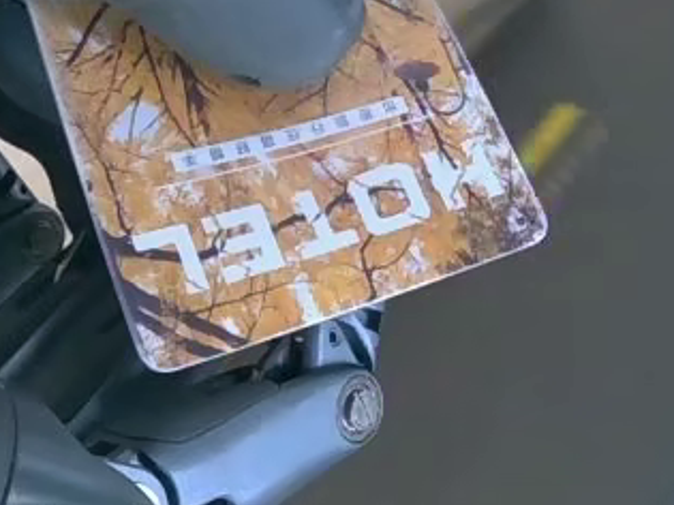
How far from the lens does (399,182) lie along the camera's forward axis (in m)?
0.126

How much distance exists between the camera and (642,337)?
0.287 meters

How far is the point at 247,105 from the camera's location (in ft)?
0.394

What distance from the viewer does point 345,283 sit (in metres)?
0.119

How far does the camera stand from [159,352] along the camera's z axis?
4.20 inches

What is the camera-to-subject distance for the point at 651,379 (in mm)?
273

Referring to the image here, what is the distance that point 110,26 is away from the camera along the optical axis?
11.5 centimetres

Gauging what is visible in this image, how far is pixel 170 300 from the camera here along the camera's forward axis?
109mm
